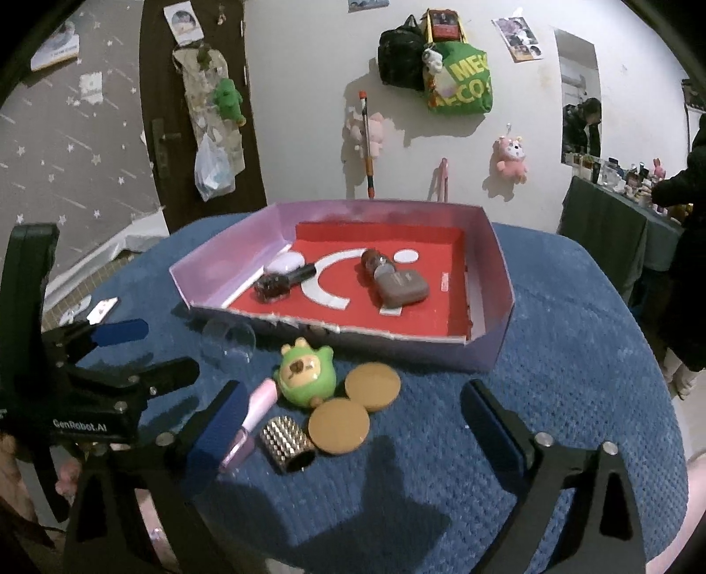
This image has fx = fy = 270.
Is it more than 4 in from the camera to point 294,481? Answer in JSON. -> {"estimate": true}
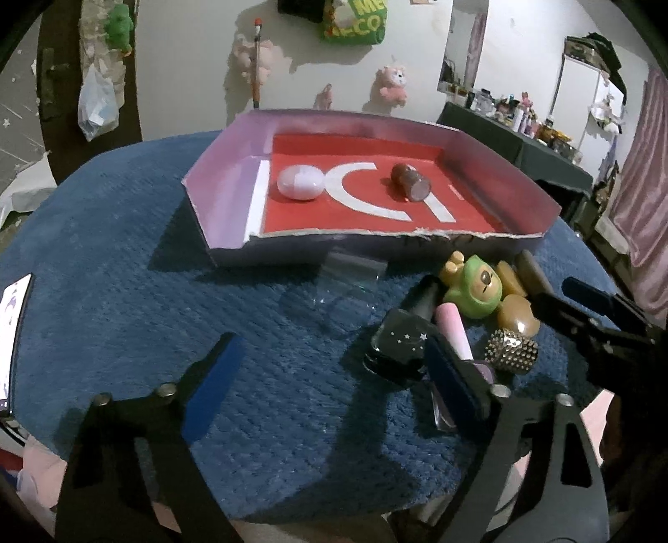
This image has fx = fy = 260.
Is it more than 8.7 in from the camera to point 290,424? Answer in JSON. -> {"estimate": false}
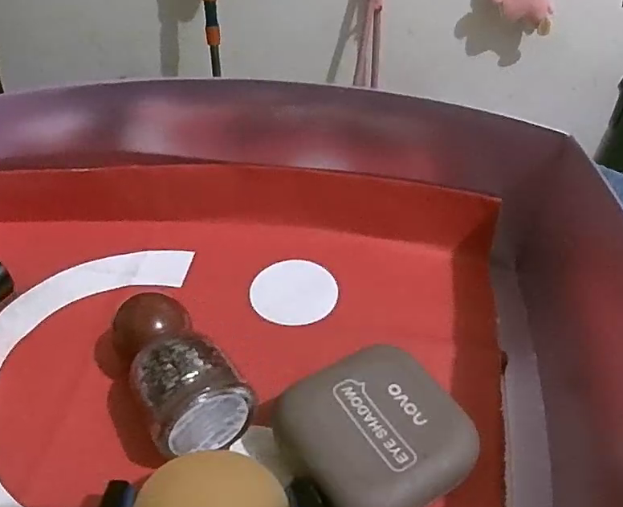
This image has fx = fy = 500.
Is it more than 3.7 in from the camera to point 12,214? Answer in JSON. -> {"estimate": true}
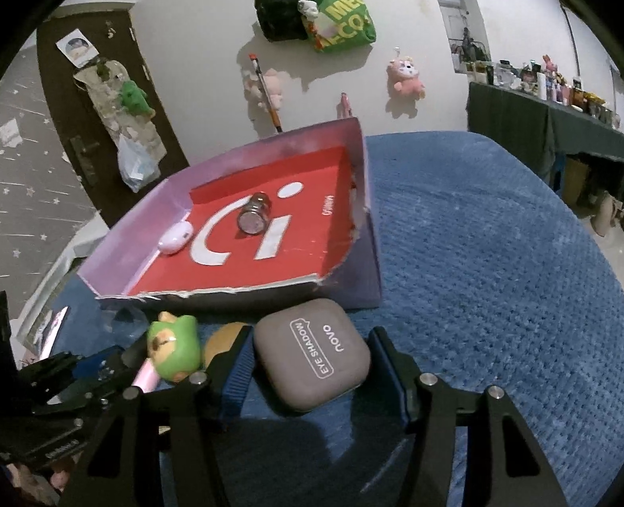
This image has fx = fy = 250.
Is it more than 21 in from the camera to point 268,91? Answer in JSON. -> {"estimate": true}
